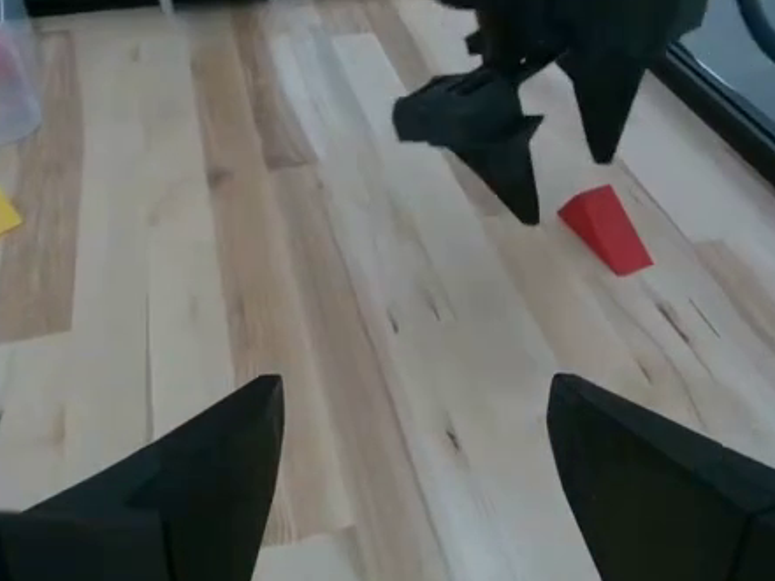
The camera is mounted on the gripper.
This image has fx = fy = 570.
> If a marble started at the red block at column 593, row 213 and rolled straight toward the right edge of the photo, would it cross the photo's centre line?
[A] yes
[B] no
B
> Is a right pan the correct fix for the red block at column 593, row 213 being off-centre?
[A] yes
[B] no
A
